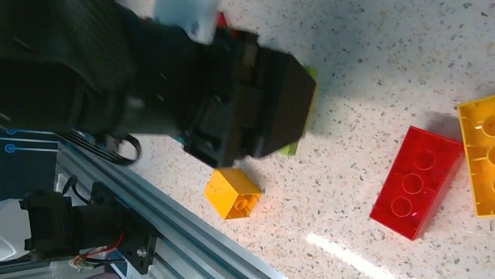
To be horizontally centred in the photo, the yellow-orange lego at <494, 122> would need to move left.
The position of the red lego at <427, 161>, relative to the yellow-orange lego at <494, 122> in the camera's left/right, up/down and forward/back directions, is 24 mm left, 19 mm down and 22 mm forward.
